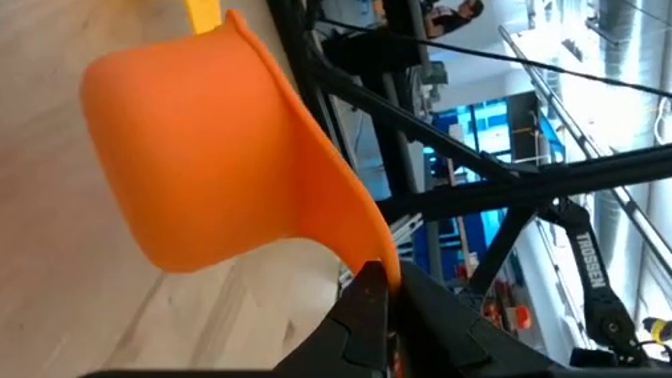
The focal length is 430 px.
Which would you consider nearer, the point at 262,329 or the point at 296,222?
the point at 296,222

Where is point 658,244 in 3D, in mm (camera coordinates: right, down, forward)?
(2137, 366, 2769)

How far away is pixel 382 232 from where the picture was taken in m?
0.10

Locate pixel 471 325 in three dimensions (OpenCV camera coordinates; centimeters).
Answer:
(2.2, 2.2, 6.9)

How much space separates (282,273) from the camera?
0.38m

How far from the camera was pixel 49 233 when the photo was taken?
0.569 feet

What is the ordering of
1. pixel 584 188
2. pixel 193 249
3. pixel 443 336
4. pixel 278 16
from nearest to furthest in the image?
pixel 443 336, pixel 193 249, pixel 278 16, pixel 584 188

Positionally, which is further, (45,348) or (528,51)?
(528,51)

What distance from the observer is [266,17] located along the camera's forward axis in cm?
46.6

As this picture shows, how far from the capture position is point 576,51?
13.682 feet

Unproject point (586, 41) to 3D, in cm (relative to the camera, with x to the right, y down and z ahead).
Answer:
(241.2, -141.4, 413.9)

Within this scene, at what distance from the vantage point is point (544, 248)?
12.901 feet

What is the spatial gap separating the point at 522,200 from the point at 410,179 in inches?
15.36

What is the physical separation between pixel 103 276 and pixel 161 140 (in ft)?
0.38

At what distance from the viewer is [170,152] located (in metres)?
0.11

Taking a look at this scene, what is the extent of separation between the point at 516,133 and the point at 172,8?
4.44 m

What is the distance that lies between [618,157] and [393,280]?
0.58m

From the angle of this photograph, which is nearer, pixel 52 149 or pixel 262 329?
pixel 52 149

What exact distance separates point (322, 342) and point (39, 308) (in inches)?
5.85

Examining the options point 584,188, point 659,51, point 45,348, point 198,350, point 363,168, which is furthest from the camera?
point 659,51

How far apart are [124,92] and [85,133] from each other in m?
0.11

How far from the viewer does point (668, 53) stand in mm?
3400

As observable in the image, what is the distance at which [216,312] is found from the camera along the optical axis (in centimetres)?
27.2
